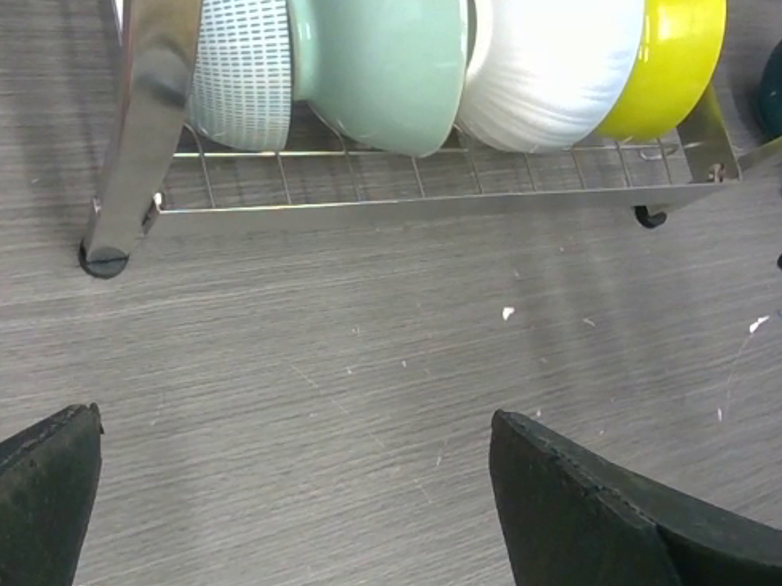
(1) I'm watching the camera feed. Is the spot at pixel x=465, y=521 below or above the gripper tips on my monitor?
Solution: Below
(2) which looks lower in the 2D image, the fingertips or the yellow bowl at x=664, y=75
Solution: The fingertips
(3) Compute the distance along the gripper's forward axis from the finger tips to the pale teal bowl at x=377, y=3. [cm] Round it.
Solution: 19 cm
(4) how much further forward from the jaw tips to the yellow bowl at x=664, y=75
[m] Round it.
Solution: 0.23 m
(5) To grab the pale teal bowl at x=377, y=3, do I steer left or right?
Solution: Right
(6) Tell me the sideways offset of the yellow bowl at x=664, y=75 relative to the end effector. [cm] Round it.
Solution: 18 cm to the right
